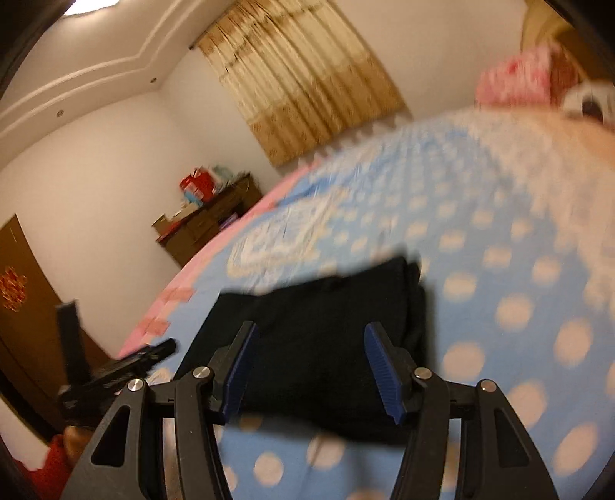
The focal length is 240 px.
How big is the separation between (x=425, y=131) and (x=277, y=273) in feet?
2.69

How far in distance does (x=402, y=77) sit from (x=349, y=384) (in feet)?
7.45

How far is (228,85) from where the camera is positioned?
6.217 ft

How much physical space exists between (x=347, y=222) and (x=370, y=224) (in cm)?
6.5

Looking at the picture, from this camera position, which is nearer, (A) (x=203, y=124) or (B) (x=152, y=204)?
(B) (x=152, y=204)

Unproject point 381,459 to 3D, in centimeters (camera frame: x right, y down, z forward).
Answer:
(4.7, 12.7, 11.1)

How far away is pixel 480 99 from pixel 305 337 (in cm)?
130.7

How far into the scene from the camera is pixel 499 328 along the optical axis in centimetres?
12.7

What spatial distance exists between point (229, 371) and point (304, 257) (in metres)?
0.34

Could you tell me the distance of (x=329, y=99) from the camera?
175.4 centimetres

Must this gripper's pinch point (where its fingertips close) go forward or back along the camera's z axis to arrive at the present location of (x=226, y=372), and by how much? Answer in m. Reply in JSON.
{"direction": "back", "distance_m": 0.055}

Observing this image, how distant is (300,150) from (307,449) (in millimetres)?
2422

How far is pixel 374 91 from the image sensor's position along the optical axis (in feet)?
5.19

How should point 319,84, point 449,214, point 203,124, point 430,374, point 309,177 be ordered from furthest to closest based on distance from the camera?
1. point 203,124
2. point 319,84
3. point 309,177
4. point 449,214
5. point 430,374

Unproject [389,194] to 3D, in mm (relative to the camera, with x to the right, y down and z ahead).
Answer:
(150, -135, 417)

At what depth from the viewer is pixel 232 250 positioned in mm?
664

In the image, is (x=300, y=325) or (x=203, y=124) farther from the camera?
(x=203, y=124)

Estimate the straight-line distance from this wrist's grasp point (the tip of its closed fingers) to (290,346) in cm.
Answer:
7.1

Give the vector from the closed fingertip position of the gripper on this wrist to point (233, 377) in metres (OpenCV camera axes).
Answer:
(-0.028, 0.004, -0.055)

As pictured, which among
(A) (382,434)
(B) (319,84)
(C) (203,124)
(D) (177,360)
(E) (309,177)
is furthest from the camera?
(C) (203,124)

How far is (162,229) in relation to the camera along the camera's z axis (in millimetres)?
2059

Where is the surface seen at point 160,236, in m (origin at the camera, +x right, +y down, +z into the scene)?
(-1.555, -0.301, 2.096)

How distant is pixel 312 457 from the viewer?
0.14 meters

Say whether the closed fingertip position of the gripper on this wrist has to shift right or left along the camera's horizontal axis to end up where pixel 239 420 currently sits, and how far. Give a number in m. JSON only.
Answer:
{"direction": "left", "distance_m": 0.072}

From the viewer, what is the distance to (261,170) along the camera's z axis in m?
2.54

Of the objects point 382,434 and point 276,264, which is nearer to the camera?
point 382,434

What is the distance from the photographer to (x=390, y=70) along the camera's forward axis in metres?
1.43
